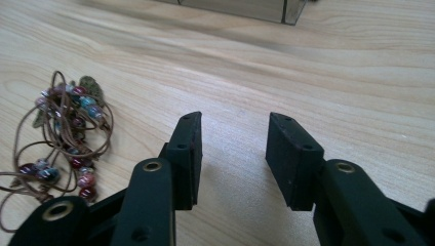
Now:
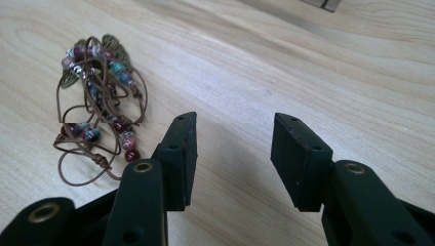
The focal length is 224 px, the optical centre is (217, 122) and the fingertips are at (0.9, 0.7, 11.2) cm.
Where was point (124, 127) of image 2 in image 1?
[83, 163]
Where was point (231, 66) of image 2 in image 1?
[202, 91]
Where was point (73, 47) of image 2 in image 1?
[48, 88]
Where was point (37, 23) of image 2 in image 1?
[25, 73]
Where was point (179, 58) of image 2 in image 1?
[150, 90]
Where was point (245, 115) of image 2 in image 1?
[217, 137]
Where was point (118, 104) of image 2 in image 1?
[83, 137]
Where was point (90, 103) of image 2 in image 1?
[53, 137]
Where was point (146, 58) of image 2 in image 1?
[119, 93]
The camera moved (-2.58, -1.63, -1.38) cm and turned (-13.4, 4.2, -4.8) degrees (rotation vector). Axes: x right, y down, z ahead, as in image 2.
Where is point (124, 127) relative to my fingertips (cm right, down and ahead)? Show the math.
Match in image 1: (83, 163)
Lens distortion: small
With the camera's turn undone = (83, 163) rotated by (13.4, -4.2, 4.8) degrees = (60, 98)
Shift in x = 60 − 124 = -64 px
Pixels from centre = 60 − 217 = -157 px
Depth = (focal length × move right − pixels from centre × move ahead) / shift = (224 × (-2.58) − (-157) × (-1.38)) / (-64) = (-577.92 − 216.66) / (-64) = -794.58 / (-64) = 12.4 cm
Right of the camera = (x − centre x) × depth / focal length = (124 − 217) × 12.4 / 224 = -5.1 cm
Down from the camera = (y − centre y) × depth / focal length = (127 − 122) × 12.4 / 224 = 0.3 cm
From the fingertips = (right, down, depth) − fingertips = (-5.1, 0.3, 12.4) − (0.9, 0.7, 11.2) = (-6.0, -0.4, 1.2) cm
Would the fingertips close on that exact spot? no
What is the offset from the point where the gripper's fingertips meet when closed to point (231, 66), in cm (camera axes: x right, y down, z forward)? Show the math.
Match in image 1: (202, 91)
Lens distortion: small
With the camera's turn undone = (202, 91) rotated by (13.4, -4.2, 4.8) degrees = (189, 32)
Shift in x = 189 − 231 = -42 px
Pixels from centre = 189 − 217 = -28 px
Depth = (focal length × move right − pixels from centre × move ahead) / shift = (224 × (-2.58) − (-28) × (-1.38)) / (-42) = (-577.92 − 38.64) / (-42) = -616.56 / (-42) = 14.7 cm
Right of the camera = (x − centre x) × depth / focal length = (231 − 217) × 14.7 / 224 = 0.9 cm
Down from the camera = (y − centre y) × depth / focal length = (66 − 122) × 14.7 / 224 = -3.7 cm
From the fingertips = (right, down, depth) − fingertips = (0.9, -3.7, 14.7) − (0.9, 0.7, 11.2) = (0.0, -4.4, 3.5) cm
Would the fingertips close on that exact spot? no
